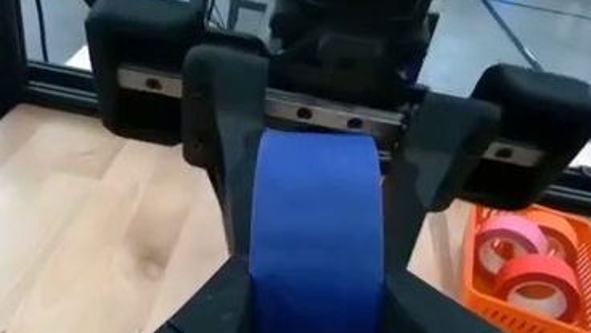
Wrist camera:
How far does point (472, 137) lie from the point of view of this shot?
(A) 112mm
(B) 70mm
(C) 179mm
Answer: C
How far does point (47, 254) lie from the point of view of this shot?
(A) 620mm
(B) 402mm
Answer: B
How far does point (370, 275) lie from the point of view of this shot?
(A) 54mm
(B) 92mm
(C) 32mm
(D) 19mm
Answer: B
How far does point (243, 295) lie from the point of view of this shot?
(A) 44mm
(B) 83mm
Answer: B
